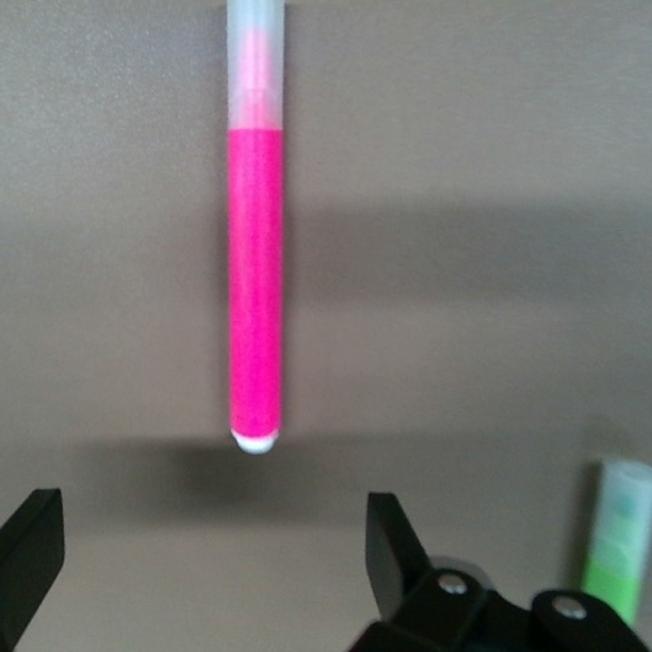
Suppose a straight sweep across the picture passes the green pen at 629,491 and then the magenta pen at 256,6. Does it end on the left or right side?
=> Left.
After turning the picture upside down, would the green pen at 629,491 end up nearer the top edge than the magenta pen at 256,6?
=> Yes.
When handing tools across in bottom-to-top image order, which of the magenta pen at 256,6 or the green pen at 629,491 passes over last?
=> The magenta pen.
If this image were shown on a transparent display and viewed from its back, is the green pen at 629,491 to the left or right of the magenta pen at 256,6?
=> Left.
